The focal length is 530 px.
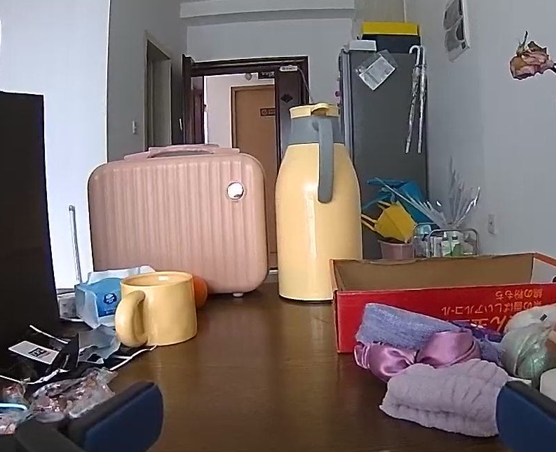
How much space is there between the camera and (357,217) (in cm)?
83.9

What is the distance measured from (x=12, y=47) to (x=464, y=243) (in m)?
2.93

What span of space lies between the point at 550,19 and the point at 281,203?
1.28 m

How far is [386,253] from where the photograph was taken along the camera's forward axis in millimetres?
3218

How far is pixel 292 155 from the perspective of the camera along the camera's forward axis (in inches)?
32.75

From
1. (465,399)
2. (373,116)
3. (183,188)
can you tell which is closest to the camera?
(465,399)

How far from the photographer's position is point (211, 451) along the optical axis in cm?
36.4

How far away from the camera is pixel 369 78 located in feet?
11.04

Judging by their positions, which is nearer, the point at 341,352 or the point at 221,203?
the point at 341,352

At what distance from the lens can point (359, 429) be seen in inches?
15.33

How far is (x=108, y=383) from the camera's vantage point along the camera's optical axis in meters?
0.49

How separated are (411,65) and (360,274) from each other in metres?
2.90

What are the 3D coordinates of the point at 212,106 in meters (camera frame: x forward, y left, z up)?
(5.406, 0.697, 1.255)

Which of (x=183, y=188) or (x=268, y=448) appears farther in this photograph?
(x=183, y=188)

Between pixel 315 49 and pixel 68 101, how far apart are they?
2.77 meters

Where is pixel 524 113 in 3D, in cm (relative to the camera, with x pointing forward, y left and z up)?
(180.3, -92.1, 43.9)

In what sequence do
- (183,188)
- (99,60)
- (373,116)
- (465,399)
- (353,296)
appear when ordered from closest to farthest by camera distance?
(465,399) → (353,296) → (183,188) → (99,60) → (373,116)

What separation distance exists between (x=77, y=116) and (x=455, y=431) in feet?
9.98

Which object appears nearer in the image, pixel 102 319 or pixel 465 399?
pixel 465 399

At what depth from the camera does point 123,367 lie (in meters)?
0.55

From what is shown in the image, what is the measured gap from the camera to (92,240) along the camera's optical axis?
0.86 meters

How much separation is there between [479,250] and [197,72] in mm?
3542

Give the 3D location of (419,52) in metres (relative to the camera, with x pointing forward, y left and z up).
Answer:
(3.317, -0.931, 1.177)
